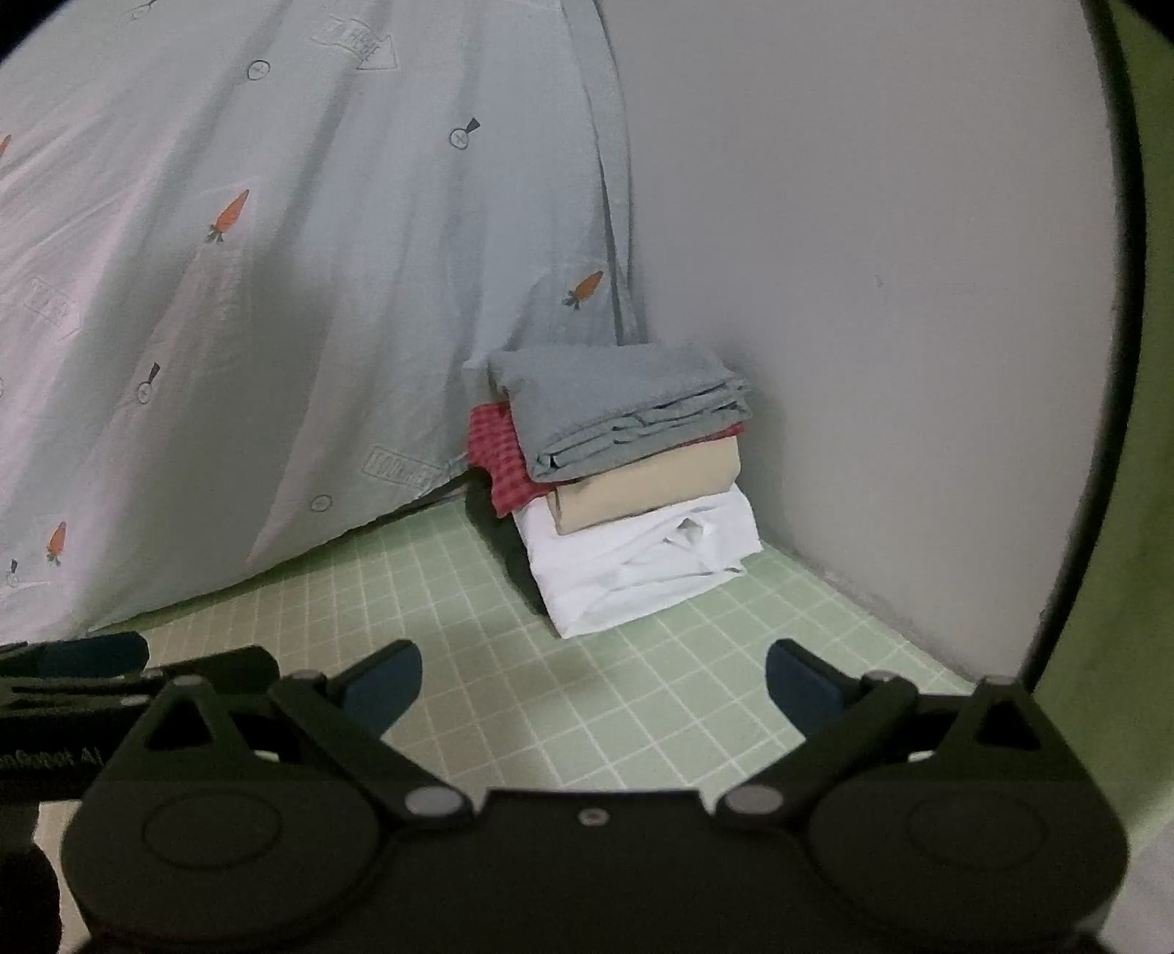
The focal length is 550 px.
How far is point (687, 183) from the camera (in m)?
0.52
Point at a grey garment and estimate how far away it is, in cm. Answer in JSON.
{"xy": [588, 409], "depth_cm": 48.3}
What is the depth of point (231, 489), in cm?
56.1
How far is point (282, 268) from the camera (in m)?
0.48
